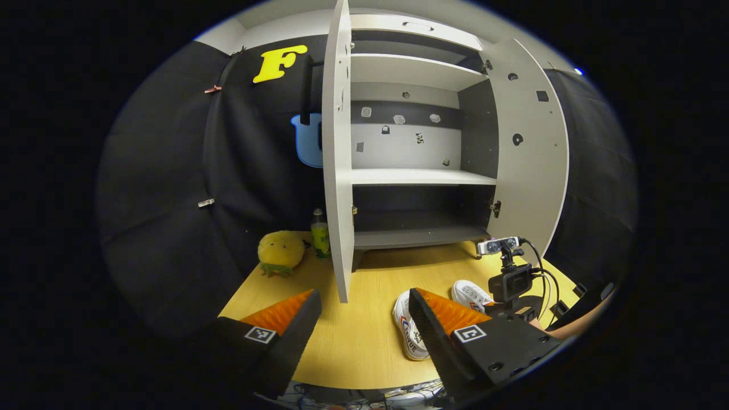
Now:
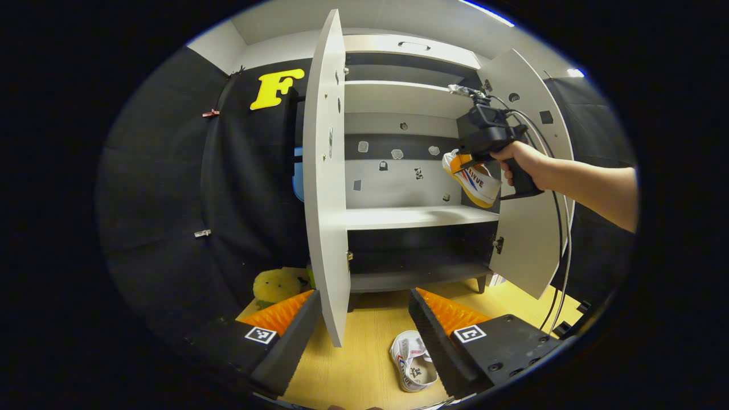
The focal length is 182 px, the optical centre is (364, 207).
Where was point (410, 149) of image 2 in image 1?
[412, 116]
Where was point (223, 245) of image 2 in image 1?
[226, 213]
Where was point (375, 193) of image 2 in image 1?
[377, 154]
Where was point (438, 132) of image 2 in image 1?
[439, 102]
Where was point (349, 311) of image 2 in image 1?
[353, 270]
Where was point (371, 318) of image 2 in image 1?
[373, 276]
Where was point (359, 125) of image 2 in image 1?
[363, 93]
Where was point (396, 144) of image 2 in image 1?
[398, 111]
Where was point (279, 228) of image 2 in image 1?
[283, 193]
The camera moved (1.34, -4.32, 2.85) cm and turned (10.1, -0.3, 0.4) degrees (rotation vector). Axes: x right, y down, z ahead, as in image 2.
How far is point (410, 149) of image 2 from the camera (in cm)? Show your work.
Match in image 1: (412, 116)
Lens distortion: too large to triangulate
Depth ≈ 67.1 cm
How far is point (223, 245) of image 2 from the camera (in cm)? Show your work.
Match in image 1: (226, 213)
Lens distortion: too large to triangulate
Depth ≈ 71.8 cm
